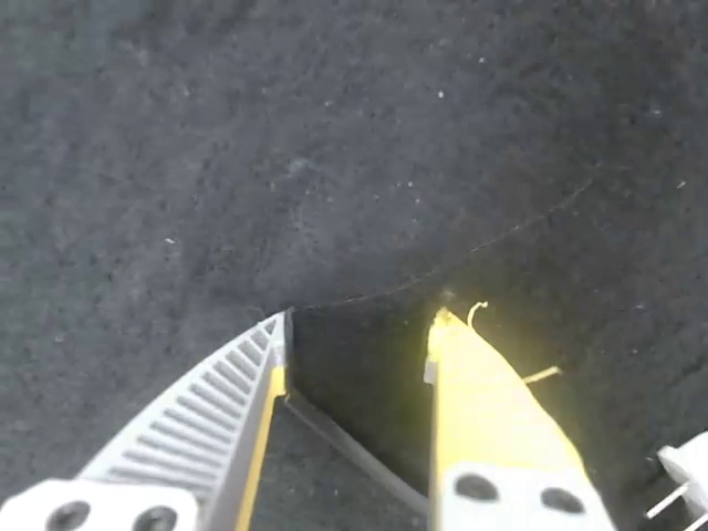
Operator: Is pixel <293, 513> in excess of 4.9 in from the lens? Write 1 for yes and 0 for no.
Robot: 1
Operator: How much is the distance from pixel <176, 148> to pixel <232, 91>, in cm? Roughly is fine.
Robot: 2 cm
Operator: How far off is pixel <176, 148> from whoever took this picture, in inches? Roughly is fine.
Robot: 5 in
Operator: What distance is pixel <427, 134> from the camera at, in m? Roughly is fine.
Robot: 0.14 m
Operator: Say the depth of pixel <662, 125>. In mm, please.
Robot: 137 mm
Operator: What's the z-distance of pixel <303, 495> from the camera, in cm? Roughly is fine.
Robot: 15 cm
